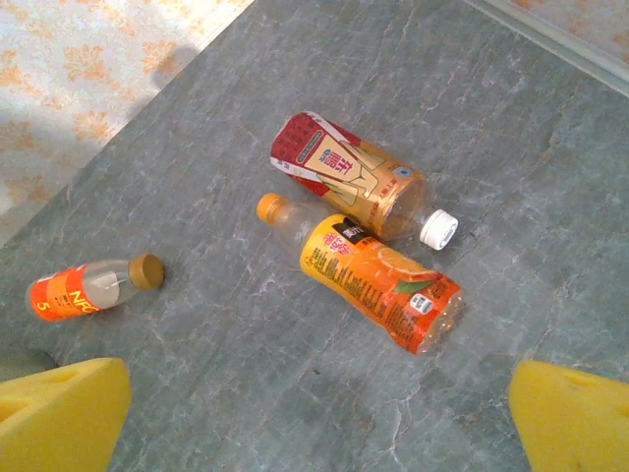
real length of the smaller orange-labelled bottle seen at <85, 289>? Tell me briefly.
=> About 16.8 centimeters.
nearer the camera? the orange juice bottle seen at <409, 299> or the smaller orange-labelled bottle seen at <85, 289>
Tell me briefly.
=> The orange juice bottle.
